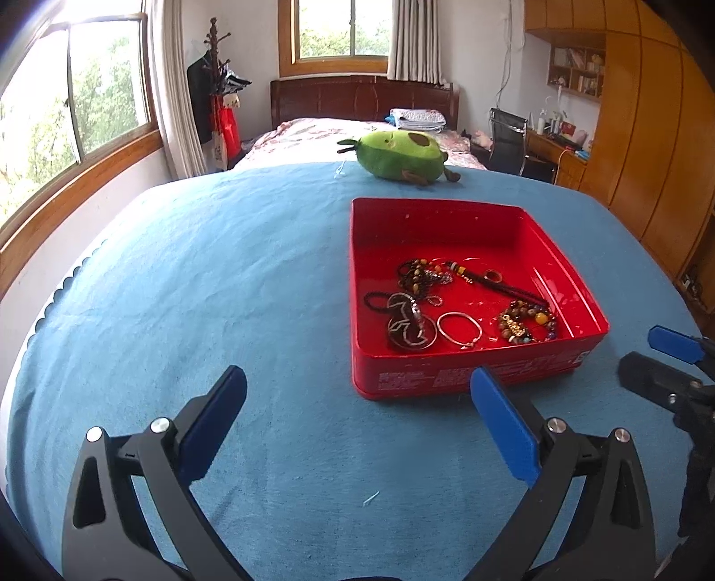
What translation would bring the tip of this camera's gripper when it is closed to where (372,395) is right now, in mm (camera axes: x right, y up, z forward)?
(11, -46, 80)

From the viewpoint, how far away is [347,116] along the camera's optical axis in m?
2.186

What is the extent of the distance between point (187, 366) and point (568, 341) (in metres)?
0.349

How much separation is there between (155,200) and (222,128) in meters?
1.648

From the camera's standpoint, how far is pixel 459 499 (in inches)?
6.06

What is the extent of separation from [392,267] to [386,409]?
0.587 feet

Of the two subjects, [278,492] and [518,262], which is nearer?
[278,492]

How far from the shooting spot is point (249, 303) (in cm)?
29.0

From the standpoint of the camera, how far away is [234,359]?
0.240m

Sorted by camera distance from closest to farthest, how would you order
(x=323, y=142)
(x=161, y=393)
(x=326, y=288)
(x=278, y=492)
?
1. (x=278, y=492)
2. (x=161, y=393)
3. (x=326, y=288)
4. (x=323, y=142)

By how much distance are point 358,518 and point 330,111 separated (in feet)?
9.031

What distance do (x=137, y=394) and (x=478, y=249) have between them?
0.462m

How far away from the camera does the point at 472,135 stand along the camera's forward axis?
7.585ft

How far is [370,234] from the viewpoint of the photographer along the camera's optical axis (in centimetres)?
35.7

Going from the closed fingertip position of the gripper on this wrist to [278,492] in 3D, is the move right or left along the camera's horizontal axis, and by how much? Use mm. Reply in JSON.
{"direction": "left", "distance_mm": 59}

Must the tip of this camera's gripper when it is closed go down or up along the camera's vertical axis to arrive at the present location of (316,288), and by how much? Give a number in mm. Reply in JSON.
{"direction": "up", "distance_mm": 42}

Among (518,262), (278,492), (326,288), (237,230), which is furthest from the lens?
(237,230)

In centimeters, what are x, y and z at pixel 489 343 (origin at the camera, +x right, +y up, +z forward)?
(13.4, -5.0, 25.4)

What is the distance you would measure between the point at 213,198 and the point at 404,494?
0.592 meters

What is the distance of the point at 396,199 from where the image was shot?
1.079ft

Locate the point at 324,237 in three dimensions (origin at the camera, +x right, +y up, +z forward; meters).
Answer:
(-0.048, 0.079, 0.377)

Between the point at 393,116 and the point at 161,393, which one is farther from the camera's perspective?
the point at 393,116

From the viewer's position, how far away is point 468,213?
343 millimetres

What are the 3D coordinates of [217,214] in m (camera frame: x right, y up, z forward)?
(-0.258, 0.147, 0.442)

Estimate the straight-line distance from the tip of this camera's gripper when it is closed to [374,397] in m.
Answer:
0.094

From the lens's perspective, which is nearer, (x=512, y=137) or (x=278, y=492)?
(x=278, y=492)

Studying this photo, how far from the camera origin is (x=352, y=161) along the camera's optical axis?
601 millimetres
